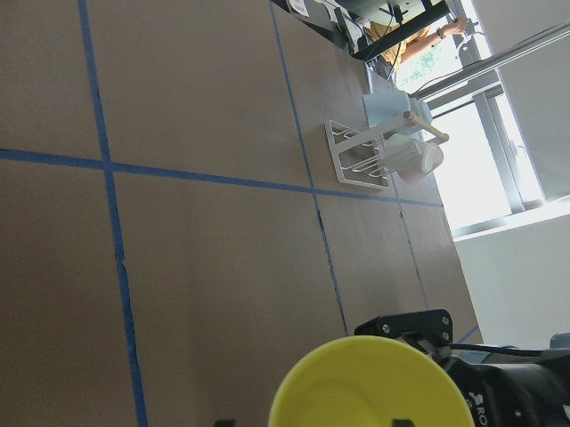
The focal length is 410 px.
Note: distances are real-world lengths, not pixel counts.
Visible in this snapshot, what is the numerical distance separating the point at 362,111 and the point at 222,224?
646mm

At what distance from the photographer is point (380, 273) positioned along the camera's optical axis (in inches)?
34.24

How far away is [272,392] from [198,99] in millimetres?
403

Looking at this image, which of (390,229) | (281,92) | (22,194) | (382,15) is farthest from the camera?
(382,15)

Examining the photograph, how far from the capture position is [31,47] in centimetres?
40.1

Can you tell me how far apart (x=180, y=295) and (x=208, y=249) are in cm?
7.4

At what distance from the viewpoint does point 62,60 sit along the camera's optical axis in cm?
42.4

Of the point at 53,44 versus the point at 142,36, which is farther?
the point at 142,36

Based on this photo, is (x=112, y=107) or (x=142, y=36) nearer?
(x=112, y=107)

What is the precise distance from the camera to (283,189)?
2.216 ft

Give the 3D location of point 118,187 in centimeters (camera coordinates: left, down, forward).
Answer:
(17.5, -3.0, 43.4)

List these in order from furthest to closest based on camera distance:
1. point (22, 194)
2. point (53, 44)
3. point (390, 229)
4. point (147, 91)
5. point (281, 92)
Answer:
1. point (390, 229)
2. point (281, 92)
3. point (147, 91)
4. point (53, 44)
5. point (22, 194)

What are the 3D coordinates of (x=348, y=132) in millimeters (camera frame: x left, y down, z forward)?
(-143, -190, 935)

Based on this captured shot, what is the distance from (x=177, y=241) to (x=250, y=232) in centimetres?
12.8

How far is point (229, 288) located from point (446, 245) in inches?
38.00

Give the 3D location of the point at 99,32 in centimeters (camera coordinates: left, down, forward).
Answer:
(21.2, -20.9, 47.0)

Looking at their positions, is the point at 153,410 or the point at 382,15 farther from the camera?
the point at 382,15

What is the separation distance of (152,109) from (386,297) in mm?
592

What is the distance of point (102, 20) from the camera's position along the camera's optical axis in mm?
479

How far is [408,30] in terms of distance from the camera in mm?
1199

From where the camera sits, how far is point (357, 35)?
4.701ft

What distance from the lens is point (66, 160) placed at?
0.397m

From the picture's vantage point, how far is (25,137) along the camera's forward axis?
37.2 centimetres
